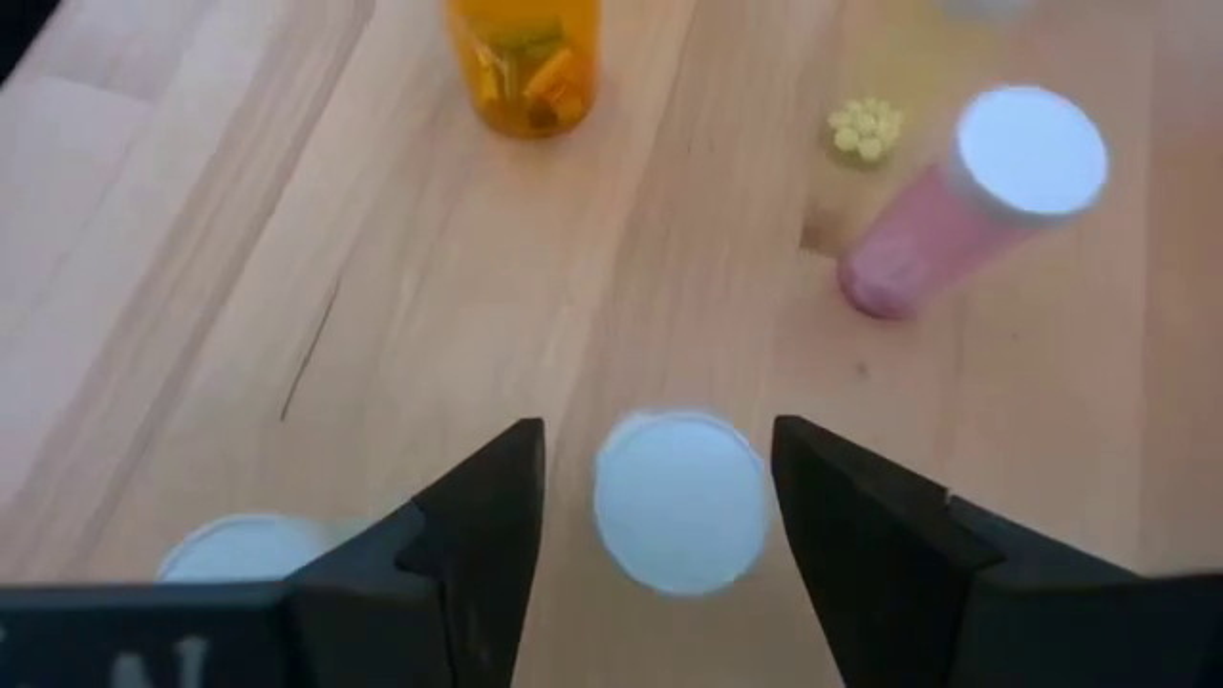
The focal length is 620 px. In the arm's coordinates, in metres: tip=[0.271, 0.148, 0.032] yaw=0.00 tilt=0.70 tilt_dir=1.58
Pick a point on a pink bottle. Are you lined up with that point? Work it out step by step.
Pink bottle: pixel (975, 192)
Spot straight below the gripper: (654, 478)
Gap right in the image ≈ 0.054 m
Gap up in the image ≈ 0.043 m
Image right, in the arm's axes = (cos(yaw), sin(yaw)) = (cos(0.00), sin(0.00)) = (1.000, 0.000)
Image up, in the arm's axes = (-sin(yaw), cos(yaw)) = (0.000, 1.000)
Move = gap right × image right + gap up × image up = 0.054 × (1.000, 0.000) + 0.043 × (0.000, 1.000) = (0.054, 0.043) m
Target = tip + move = (0.271, 0.148) + (0.054, 0.043) = (0.325, 0.191) m
Length of the move = √(0.054² + 0.043²) = 0.069 m
Lined up (within 0.02 m)? 0.069 ≥ 0.02, so no
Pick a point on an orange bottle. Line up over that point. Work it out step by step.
Orange bottle: pixel (526, 60)
Spot straight below the gripper: (654, 478)
Gap right in the image ≈ -0.030 m
Gap up in the image ≈ 0.093 m
Image right, in the arm's axes = (cos(yaw), sin(yaw)) = (cos(0.00), sin(0.00)) = (1.000, 0.000)
Image up, in the arm's axes = (-sin(yaw), cos(yaw)) = (0.000, 1.000)
Move = gap right × image right + gap up × image up = -0.030 × (1.000, 0.000) + 0.093 × (0.000, 1.000) = (-0.030, 0.093) m
Target = tip + move = (0.271, 0.148) + (-0.030, 0.093) = (0.241, 0.241) m
Length of the move = √((-0.030)² + 0.093²) = 0.098 m
Lined up to begin with (within 0.02 m)? 0.098 ≥ 0.02, so no
